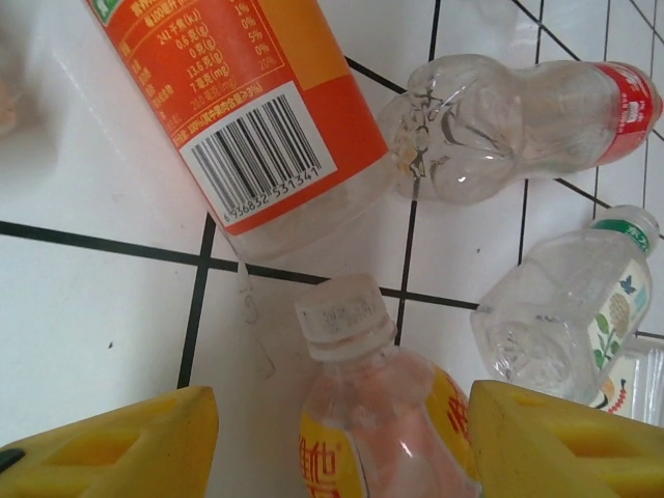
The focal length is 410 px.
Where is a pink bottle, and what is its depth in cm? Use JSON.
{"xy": [384, 437], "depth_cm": 12.3}
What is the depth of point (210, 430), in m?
0.09
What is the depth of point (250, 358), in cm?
15.7
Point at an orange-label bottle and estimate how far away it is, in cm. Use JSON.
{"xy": [249, 105], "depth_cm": 9.7}
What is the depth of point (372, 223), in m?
0.19
